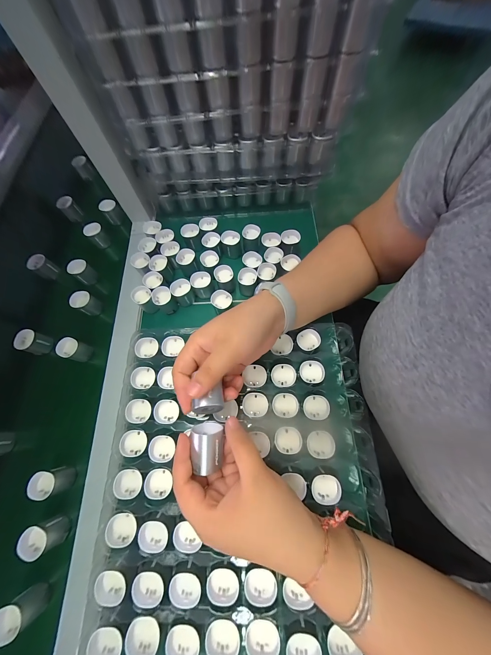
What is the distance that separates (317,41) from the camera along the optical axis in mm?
253

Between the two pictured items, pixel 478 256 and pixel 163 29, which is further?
pixel 163 29

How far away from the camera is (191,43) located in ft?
0.805

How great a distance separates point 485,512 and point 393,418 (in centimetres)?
7.7

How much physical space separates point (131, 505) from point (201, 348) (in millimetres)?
184

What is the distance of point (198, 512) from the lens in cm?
18.1

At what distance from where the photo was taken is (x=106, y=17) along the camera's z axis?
8.81 inches

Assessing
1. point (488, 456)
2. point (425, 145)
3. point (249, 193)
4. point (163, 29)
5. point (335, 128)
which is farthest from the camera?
point (249, 193)

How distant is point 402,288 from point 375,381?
9.6cm

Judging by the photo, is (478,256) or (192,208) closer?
(478,256)

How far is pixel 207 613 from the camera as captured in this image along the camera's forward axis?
213mm

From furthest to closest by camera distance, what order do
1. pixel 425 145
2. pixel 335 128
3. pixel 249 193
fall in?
1. pixel 249 193
2. pixel 335 128
3. pixel 425 145

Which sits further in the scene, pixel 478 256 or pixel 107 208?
pixel 107 208

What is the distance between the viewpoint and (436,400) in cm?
18.3

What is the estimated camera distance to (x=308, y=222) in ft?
1.474

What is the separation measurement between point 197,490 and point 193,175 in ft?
1.401

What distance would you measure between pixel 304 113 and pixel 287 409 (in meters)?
0.396

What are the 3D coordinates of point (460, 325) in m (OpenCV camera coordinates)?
(0.158, -0.001, 0.169)

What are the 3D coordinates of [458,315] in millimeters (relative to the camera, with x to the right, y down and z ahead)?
(157, -9, 169)

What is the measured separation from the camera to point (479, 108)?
0.148 m

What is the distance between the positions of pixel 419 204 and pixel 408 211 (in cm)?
1.3

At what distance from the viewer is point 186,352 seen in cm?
22.9

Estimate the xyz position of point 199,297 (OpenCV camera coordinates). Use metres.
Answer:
(-0.074, -0.048, 0.366)
